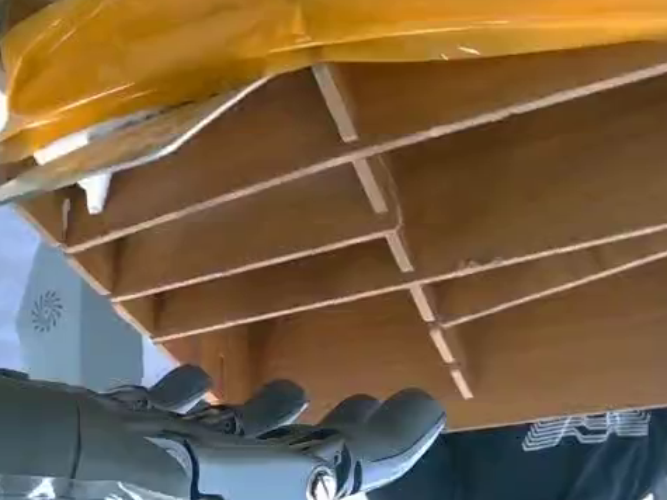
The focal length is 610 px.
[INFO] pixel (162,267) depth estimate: 0.192 m.
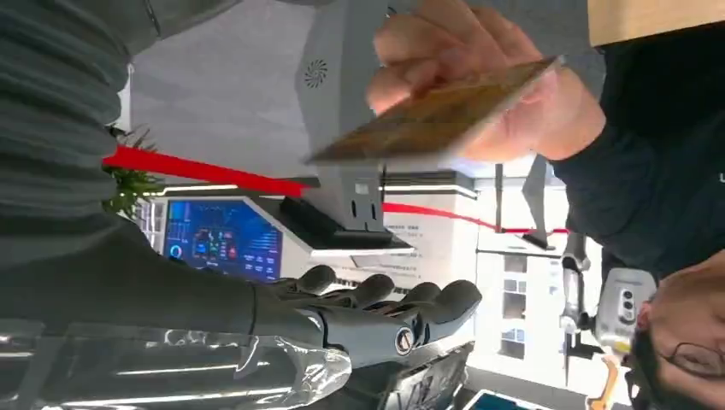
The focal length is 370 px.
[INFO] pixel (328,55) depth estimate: 1.161 m.
